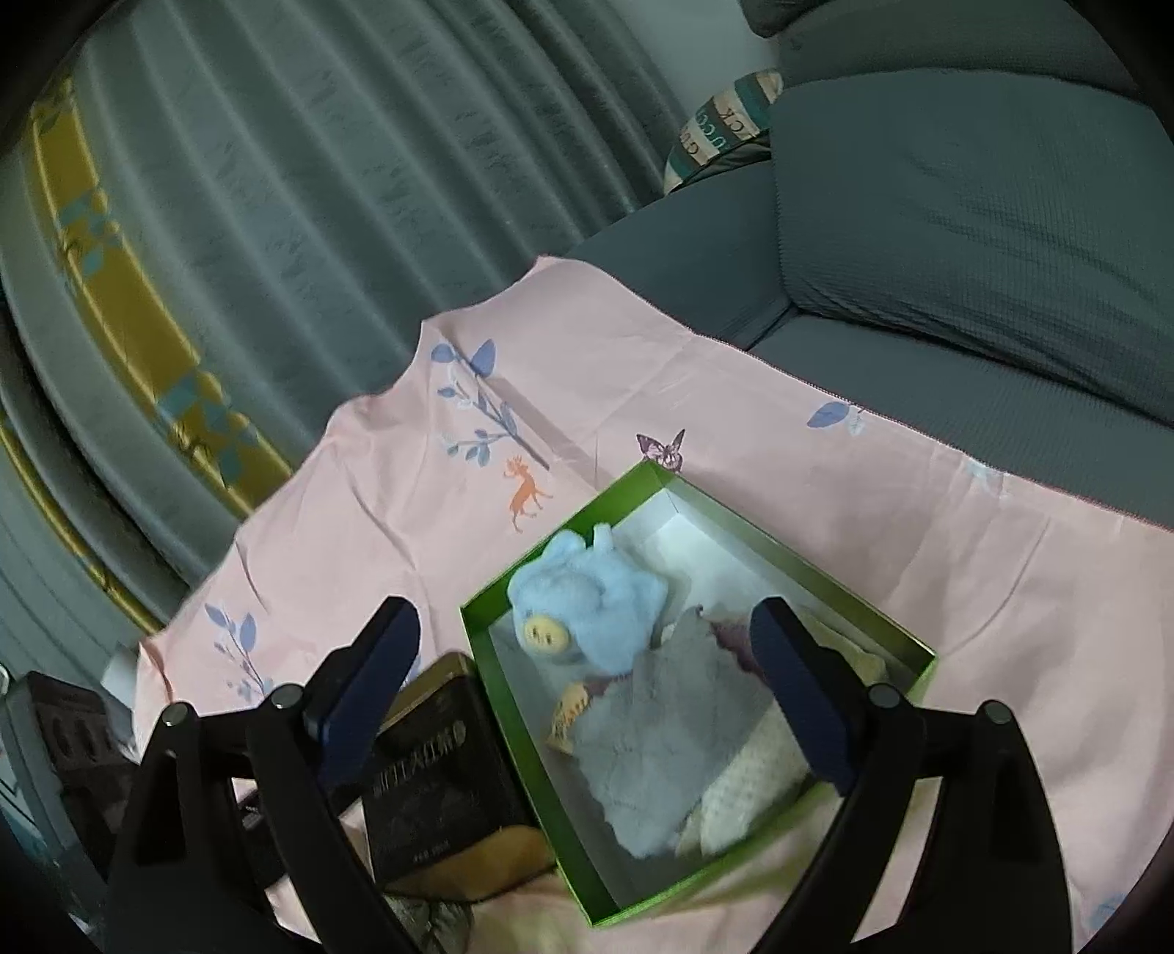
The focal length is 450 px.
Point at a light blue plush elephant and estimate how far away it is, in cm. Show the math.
Position in the image: (587, 609)
Edges: (536, 661), (631, 557)
Size in the image = √((631 - 536)² + (661 - 557)²) = 141 px
Actual size ≈ 9.7 cm
Distance from the camera = focal length × actual size / size in the image = 450 × 9.7 / 141 = 31.0 cm
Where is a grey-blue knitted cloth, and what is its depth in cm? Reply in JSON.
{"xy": [653, 741], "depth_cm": 18.9}
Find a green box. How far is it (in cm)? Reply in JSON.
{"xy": [730, 520], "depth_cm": 28.6}
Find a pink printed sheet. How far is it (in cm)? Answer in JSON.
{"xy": [624, 352], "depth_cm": 50.6}
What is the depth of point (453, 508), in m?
0.531
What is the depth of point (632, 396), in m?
0.485
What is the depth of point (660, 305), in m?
0.563
